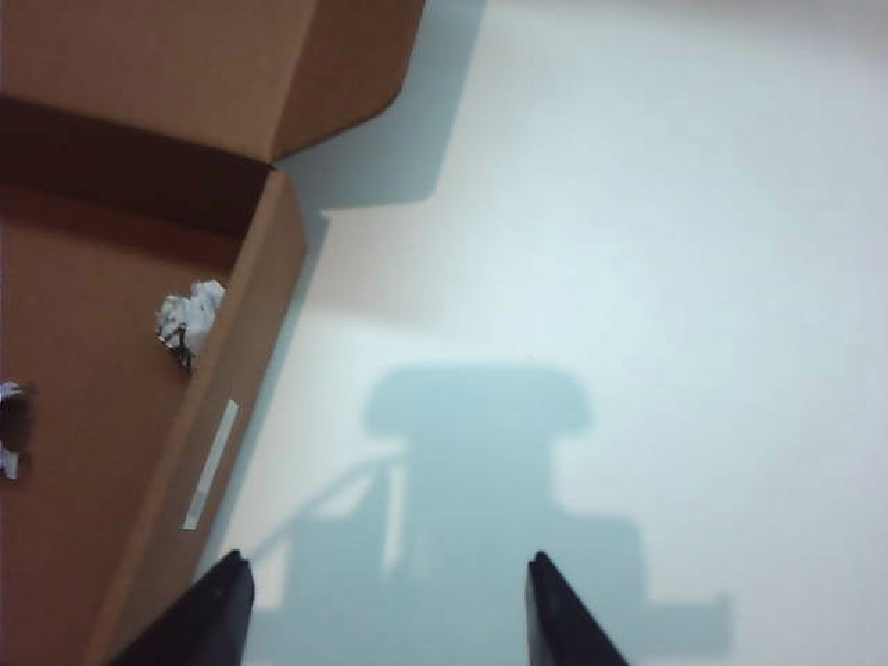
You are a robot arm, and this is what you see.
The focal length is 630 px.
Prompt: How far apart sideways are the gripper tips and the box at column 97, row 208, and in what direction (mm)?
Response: About 144 millimeters to the left, I think.

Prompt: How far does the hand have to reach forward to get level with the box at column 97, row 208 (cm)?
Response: I'd say 19.0 centimeters.

